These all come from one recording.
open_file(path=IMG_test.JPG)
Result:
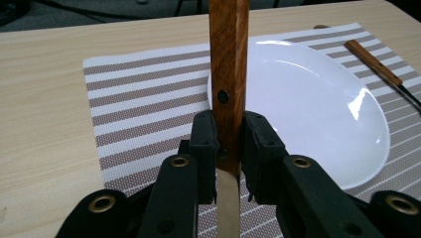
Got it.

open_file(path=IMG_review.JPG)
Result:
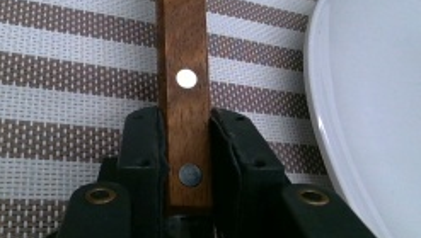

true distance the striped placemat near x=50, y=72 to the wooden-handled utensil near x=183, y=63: 4 cm.
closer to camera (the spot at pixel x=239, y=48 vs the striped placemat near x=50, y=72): The striped placemat near x=50, y=72.
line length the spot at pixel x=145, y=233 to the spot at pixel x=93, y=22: 8 cm.
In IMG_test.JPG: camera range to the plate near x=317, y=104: 25 cm.
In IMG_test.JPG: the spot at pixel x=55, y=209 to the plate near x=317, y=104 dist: 27 cm.
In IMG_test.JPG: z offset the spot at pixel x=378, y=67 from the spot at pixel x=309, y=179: 24 cm.
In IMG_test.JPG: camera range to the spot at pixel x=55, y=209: 16 cm.
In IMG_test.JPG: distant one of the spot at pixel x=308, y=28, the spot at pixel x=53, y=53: The spot at pixel x=308, y=28.
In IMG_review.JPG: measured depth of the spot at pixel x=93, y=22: 13 cm.
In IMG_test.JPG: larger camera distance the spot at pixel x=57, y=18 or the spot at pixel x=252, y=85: The spot at pixel x=57, y=18.
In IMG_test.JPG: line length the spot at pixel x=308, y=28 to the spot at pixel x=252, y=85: 19 cm.
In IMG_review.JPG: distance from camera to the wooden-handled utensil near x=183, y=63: 10 cm.
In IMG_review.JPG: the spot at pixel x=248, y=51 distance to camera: 15 cm.
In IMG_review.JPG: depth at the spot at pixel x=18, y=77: 10 cm.
